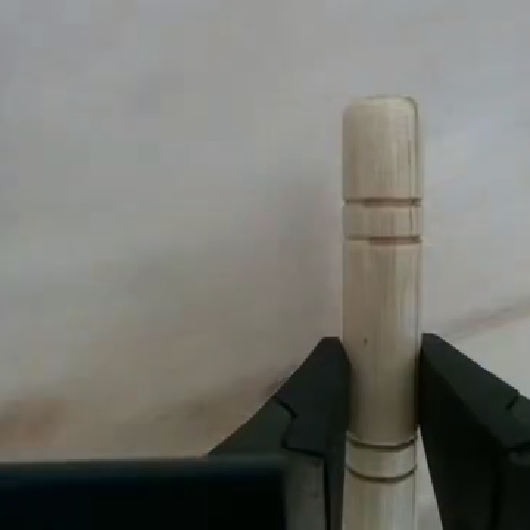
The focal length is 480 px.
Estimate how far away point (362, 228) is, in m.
0.091
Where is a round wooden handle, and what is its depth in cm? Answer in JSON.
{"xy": [383, 315], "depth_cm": 9.0}
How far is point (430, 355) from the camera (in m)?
0.091
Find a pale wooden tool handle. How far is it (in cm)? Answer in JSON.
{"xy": [383, 208], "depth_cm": 8.9}
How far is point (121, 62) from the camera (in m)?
0.114
